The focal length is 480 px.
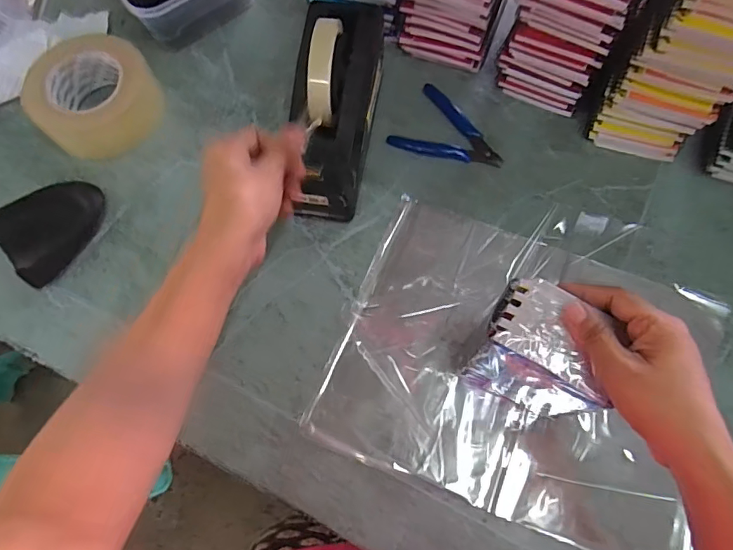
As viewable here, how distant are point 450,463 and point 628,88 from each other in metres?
0.39

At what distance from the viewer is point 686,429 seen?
10.30 inches

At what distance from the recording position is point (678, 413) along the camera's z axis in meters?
0.27

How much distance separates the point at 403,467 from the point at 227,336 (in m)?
0.20

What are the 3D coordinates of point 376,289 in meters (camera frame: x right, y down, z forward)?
(0.009, 0.015, 0.467)

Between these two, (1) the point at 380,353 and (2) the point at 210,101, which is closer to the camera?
(1) the point at 380,353

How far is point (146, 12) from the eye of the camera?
546 millimetres

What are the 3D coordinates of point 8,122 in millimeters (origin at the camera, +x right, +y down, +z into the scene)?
(-422, -179, 562)

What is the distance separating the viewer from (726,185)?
19.88 inches

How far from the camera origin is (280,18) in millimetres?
613

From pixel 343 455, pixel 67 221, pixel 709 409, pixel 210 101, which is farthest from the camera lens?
pixel 210 101

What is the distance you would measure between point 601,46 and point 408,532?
1.577ft

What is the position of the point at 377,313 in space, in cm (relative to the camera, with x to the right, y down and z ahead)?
(1.1, 3.7, 46.1)

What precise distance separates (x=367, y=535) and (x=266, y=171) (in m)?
0.30

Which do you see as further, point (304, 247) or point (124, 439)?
point (304, 247)

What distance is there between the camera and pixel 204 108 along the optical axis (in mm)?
558

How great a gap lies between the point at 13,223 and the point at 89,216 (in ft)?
0.24

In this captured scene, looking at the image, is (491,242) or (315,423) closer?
(315,423)

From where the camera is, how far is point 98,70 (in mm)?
559

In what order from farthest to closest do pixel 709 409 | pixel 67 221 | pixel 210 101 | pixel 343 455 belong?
1. pixel 210 101
2. pixel 67 221
3. pixel 343 455
4. pixel 709 409

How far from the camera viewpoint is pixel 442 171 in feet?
1.69

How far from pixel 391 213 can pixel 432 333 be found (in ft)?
0.44

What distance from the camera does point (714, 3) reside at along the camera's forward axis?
0.37 meters
